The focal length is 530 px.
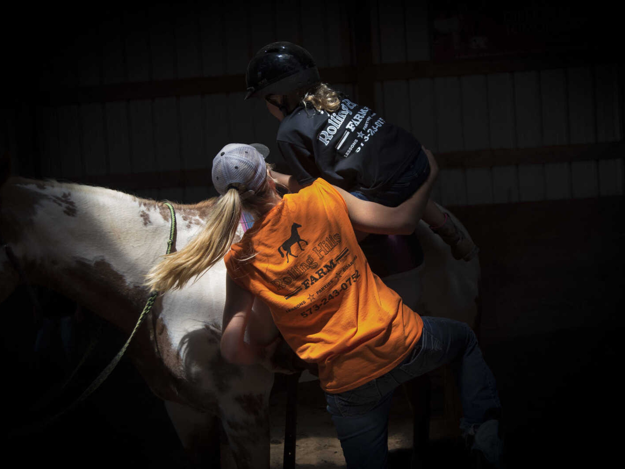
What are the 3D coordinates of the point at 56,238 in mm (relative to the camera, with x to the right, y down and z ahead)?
(-955, 15, 1960)

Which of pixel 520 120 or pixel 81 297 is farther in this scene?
pixel 520 120

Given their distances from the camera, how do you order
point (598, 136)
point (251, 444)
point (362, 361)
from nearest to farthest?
point (362, 361) < point (251, 444) < point (598, 136)

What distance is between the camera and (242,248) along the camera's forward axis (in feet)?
4.99

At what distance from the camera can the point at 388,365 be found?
152cm

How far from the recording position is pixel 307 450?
11.8 feet

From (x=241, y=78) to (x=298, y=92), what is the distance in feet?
12.9

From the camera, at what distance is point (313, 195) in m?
1.55

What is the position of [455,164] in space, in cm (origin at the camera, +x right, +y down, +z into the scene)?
(154, -76, 569)

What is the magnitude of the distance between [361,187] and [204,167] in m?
4.31

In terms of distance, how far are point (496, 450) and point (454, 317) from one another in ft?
3.97

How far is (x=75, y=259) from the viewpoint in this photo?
1987 millimetres

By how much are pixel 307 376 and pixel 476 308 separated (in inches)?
42.5

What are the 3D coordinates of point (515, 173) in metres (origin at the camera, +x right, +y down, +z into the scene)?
(2.19, -0.66, 5.70)

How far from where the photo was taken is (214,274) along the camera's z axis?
211 centimetres

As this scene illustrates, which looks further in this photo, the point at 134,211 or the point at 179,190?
the point at 179,190

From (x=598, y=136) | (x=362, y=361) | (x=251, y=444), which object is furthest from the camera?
(x=598, y=136)

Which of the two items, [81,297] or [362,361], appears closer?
[362,361]

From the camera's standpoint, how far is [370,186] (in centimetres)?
184

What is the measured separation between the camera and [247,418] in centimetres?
199

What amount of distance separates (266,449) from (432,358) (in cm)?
80

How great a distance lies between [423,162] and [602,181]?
15.0ft

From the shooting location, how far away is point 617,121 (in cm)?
560
